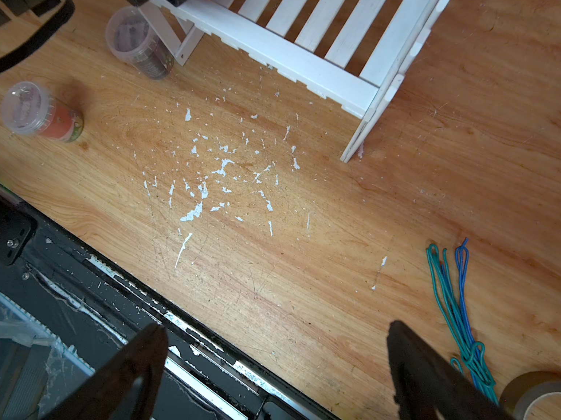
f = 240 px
- Lateral shift needed to align the end effector with the tape roll at pixel column 533, row 386?
- right by 0.272 m
- Relative to the gripper, is the container at pixel column 134, row 43 on the left?
- yes
- Still short of the tape roll at pixel column 533, row 386 after the jaws advance 0.18 m straight ahead?
- no
- What is the remaining forward travel for the fingers to reach the container at pixel column 134, row 43?
- 0.316 m
- Up or down, going by the wrist camera, to point the end effector at the tape roll at pixel column 533, row 386?
- down
